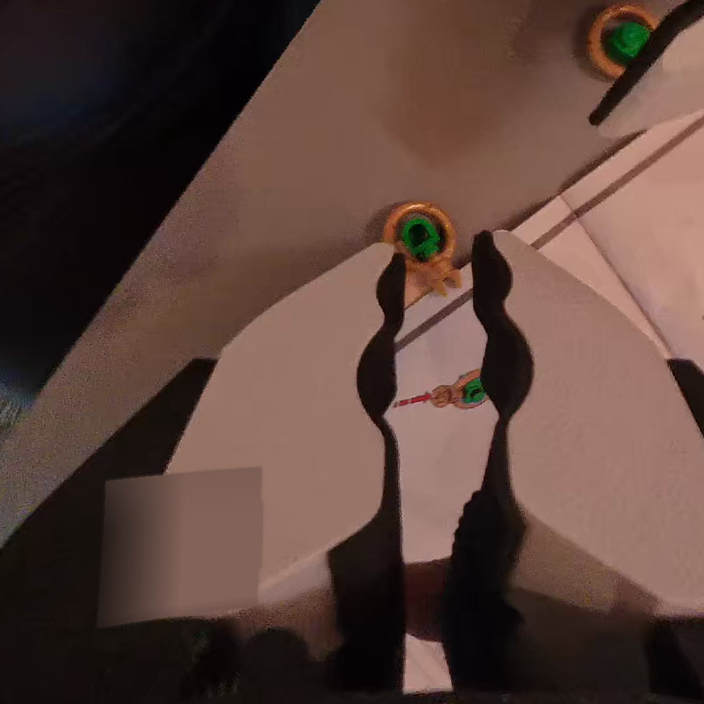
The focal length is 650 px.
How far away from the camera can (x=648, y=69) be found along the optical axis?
0.340 feet

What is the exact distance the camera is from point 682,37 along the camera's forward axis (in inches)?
3.84

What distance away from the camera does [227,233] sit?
17.0 centimetres

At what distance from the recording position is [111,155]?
292 mm

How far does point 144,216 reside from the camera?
0.296 meters

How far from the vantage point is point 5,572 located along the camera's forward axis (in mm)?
74

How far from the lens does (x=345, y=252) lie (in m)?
0.167

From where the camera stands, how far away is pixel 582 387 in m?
0.086
